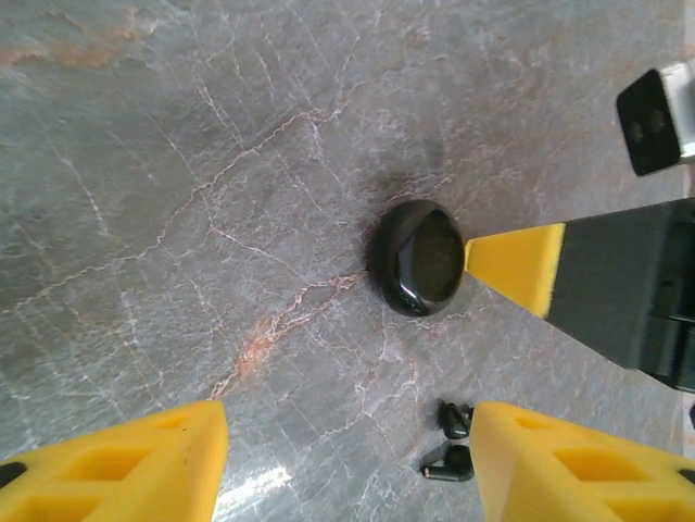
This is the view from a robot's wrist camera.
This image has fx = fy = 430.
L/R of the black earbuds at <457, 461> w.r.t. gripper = right
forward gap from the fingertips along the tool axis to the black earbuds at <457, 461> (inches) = 3.2
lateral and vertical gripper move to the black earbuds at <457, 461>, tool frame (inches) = right: 2.2 and down: 4.4
